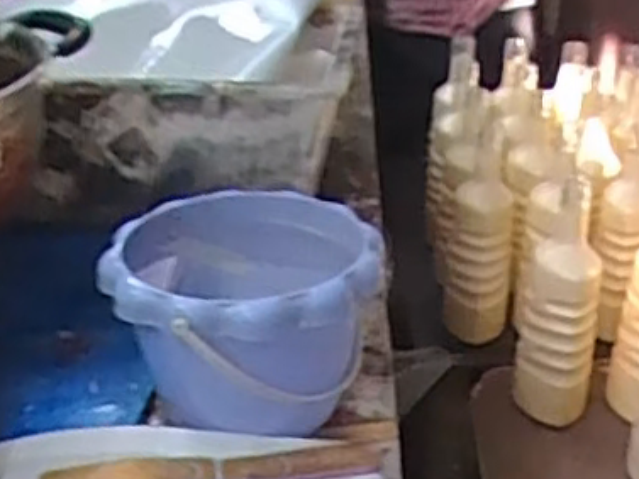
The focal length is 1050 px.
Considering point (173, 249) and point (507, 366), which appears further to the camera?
point (507, 366)

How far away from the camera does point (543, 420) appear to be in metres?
1.107

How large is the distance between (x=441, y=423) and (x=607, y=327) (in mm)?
231

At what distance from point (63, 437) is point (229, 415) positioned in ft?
0.301

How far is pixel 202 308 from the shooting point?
536 millimetres

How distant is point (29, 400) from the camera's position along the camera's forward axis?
2.168 ft

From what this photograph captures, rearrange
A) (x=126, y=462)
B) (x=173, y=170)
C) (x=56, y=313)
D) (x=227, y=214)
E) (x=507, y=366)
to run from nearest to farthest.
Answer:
(x=126, y=462)
(x=227, y=214)
(x=56, y=313)
(x=173, y=170)
(x=507, y=366)

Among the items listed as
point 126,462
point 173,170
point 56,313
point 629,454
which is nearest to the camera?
point 126,462

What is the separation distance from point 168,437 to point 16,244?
302 millimetres

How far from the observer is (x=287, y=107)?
2.511ft

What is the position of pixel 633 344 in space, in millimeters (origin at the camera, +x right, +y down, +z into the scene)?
(326, 109, 1074)

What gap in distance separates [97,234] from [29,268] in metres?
0.081

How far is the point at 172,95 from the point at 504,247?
624 mm

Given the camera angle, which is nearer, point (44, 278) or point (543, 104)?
point (44, 278)

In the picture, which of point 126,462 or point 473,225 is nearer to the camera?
point 126,462

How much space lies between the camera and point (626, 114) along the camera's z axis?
4.770ft

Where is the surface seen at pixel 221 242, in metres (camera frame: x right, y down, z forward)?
(-0.061, 0.002, 0.653)

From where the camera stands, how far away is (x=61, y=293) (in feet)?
2.594

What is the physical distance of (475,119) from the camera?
1382 millimetres

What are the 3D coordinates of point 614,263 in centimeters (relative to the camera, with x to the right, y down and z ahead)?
(34.4, 2.8, 120.8)

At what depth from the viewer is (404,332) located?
154.2 centimetres

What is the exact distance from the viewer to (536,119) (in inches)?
53.91

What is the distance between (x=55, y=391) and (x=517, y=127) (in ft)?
3.032
